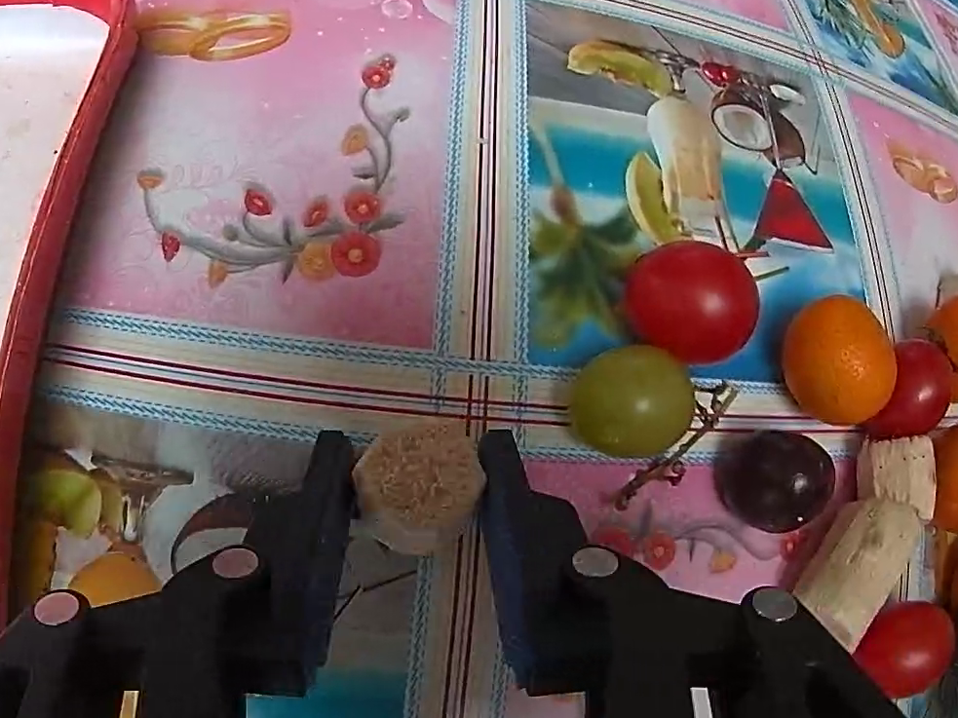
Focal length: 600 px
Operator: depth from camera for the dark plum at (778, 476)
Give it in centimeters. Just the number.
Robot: 11.2
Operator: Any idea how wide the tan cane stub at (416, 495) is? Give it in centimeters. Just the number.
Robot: 2.3
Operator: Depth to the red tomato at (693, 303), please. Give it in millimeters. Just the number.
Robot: 121
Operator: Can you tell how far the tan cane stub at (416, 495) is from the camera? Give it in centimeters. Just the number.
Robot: 10.1
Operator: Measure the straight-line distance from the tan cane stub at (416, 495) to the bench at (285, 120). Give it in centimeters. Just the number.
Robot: 10.7
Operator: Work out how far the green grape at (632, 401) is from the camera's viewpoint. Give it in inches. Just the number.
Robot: 4.6
